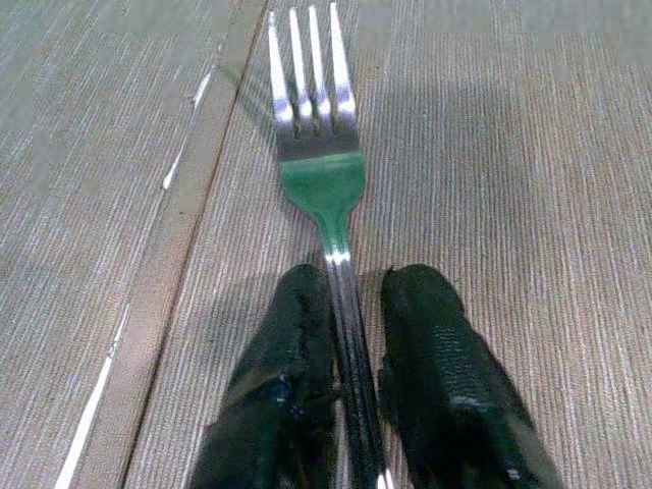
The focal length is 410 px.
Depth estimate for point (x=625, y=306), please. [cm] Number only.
10.0

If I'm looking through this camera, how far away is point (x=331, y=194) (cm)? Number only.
11.4

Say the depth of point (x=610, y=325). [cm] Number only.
9.9

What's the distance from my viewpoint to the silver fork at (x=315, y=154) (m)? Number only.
0.120

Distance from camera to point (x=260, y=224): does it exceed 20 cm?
No

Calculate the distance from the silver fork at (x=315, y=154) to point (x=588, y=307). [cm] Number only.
8.1

